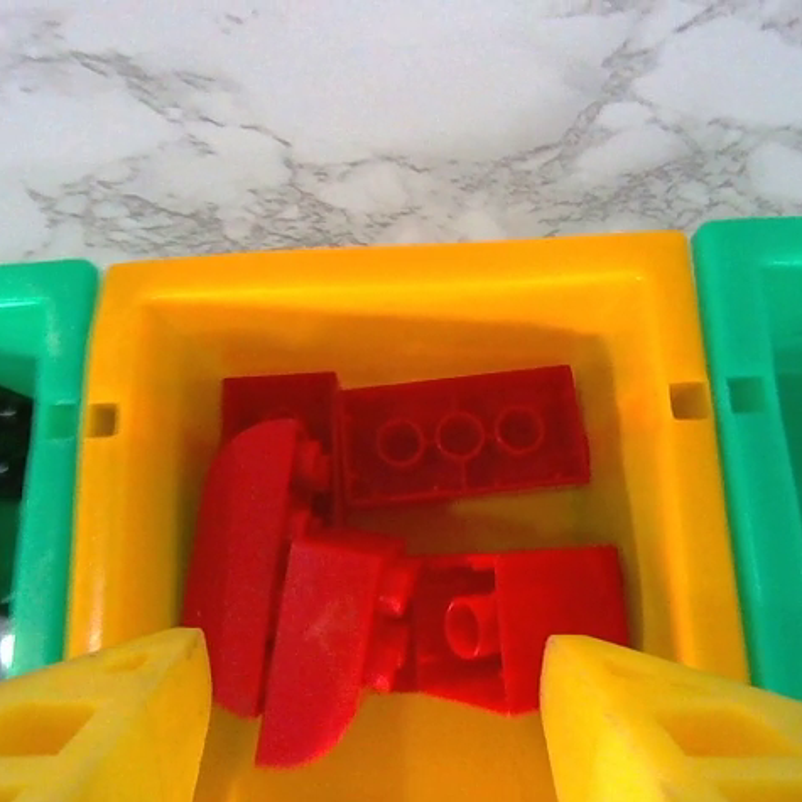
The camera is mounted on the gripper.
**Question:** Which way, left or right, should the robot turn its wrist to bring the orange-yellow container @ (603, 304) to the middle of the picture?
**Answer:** Right

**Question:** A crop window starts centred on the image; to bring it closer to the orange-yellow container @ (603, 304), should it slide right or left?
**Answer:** Right

